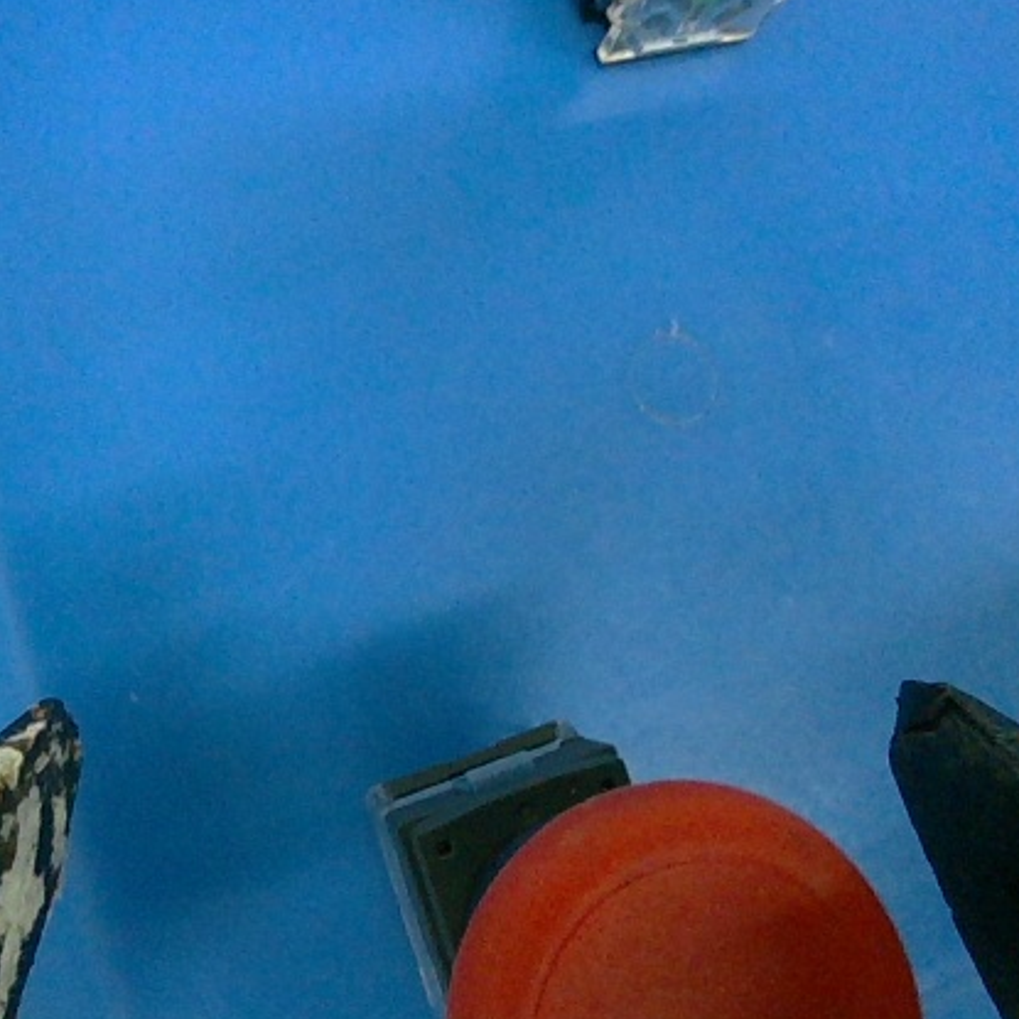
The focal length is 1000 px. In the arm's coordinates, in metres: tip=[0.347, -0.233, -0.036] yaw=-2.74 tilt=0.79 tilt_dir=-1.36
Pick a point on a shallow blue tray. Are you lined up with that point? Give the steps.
Shallow blue tray: at (219, 386)
Spot straight below the gripper: (420, 742)
Offset right in the picture: about -0.029 m
Offset up in the picture: about 0.054 m
Picture right, in the arm's axes = (cos(yaw), sin(yaw)) = (cos(-2.74), sin(-2.74)) = (-0.920, -0.391)
Picture up, in the arm's axes = (-sin(yaw), cos(yaw)) = (0.391, -0.920)
Move = offset right * picture right + offset up * picture up = -0.029 * (-0.920, -0.391) + 0.054 * (0.391, -0.920) = (0.048, -0.038) m
Goal = tip + move = (0.347, -0.233) + (0.048, -0.038) = (0.395, -0.271) m
Length of the move = sqrt(0.048^2 + (-0.038)^2) = 0.061 m
Lined up (within 0.02 m)? 0.061 >= 0.02, so no
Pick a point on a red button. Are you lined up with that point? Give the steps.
Red button: at (683, 929)
Spot straight below the gripper: (420, 742)
Offset right in the picture: about 0.007 m
Offset up in the picture: about -0.015 m
Picture right, in the arm's axes = (cos(yaw), sin(yaw)) = (cos(-2.74), sin(-2.74)) = (-0.920, -0.391)
Picture up, in the arm's axes = (-sin(yaw), cos(yaw)) = (0.391, -0.920)
Move = offset right * picture right + offset up * picture up = 0.007 * (-0.920, -0.391) + (-0.015) * (0.391, -0.920) = (-0.012, 0.011) m
Goal = tip + move = (0.347, -0.233) + (-0.012, 0.011) = (0.335, -0.222) m
Length of the move = sqrt((-0.012)^2 + 0.011^2) = 0.016 m
Lined up (within 0.02 m)? 0.016 < 0.02, so yes
